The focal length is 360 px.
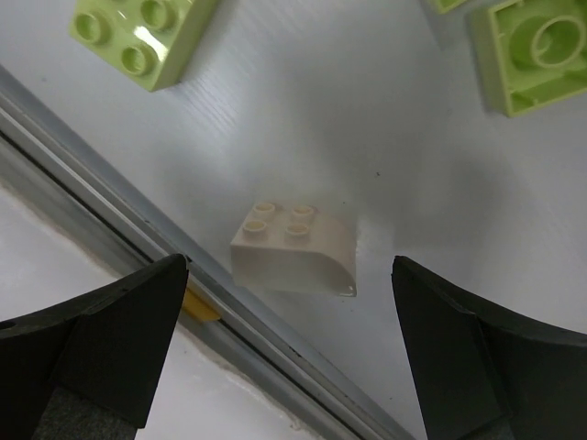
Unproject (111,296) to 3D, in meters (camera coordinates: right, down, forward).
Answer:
(-0.051, 0.021, 0.096)

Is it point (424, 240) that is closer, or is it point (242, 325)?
point (424, 240)

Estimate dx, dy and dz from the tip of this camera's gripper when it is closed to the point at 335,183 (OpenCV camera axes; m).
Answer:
(0.020, -0.033, 0.000)

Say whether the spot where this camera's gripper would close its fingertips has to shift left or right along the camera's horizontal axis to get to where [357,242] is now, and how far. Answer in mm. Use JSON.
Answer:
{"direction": "right", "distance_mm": 31}

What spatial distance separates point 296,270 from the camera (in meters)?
0.14

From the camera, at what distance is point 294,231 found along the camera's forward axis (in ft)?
0.47

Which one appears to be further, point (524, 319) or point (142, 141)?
point (142, 141)

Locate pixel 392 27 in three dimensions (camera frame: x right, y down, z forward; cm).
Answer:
(3.0, -6.4, 12.0)

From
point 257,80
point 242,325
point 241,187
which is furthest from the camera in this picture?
point 242,325

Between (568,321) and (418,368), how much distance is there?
0.10 metres

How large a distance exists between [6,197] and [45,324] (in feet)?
0.42

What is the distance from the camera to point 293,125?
0.14 meters

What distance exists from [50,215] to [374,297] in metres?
0.16

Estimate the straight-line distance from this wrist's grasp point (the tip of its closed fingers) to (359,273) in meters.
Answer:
0.04

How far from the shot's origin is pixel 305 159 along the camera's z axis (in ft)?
0.48

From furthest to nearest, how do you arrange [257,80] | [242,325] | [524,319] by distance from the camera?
[242,325], [257,80], [524,319]

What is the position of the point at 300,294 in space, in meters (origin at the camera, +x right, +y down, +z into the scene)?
(-0.001, 0.038, 0.179)

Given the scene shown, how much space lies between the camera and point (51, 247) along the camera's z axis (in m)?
0.18

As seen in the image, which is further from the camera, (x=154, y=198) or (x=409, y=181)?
(x=154, y=198)

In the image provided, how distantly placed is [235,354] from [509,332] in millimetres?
163

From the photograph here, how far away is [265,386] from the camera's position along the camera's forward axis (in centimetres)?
20.8

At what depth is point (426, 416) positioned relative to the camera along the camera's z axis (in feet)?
0.35

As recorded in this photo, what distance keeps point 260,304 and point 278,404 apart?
0.07 metres

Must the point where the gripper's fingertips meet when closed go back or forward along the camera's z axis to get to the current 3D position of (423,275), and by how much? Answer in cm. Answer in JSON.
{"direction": "back", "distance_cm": 3.4}

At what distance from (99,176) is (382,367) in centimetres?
17.3

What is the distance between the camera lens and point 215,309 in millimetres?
195

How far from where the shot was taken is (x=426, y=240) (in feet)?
0.51
